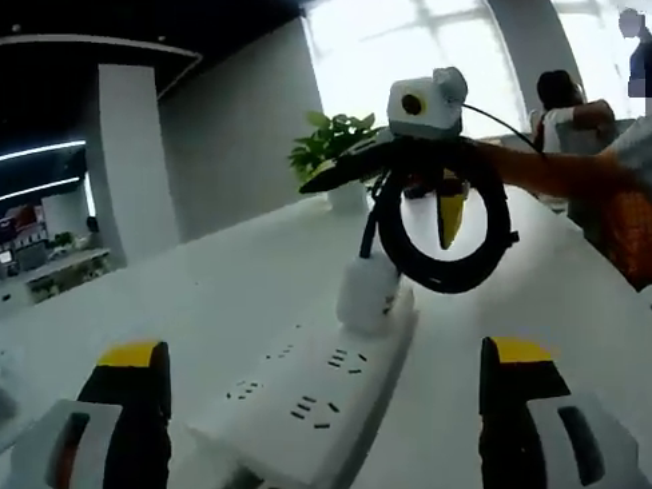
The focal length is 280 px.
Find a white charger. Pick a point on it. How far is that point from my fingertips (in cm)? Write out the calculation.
Where the fingertips would meet: at (313, 324), depth ≈ 12.4 cm
White charger: at (369, 295), depth ≈ 18.0 cm
Forward = object depth − fingertip depth = 18.0 − 12.4 = 5.6 cm
Right of the fingertips ≈ 3.6 cm
Down from the fingertips ≈ 0.3 cm
Straight-line distance = √(forward² + right² + down²) = √(5.6² + 3.6² + 0.3²) = 6.7 cm
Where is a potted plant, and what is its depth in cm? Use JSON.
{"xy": [333, 144], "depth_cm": 95.6}
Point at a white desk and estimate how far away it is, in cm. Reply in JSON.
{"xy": [213, 291], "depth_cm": 43.1}
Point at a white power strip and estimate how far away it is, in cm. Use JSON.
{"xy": [318, 390], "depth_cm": 13.9}
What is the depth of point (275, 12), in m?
2.361
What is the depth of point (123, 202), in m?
2.164
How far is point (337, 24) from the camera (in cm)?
217.8
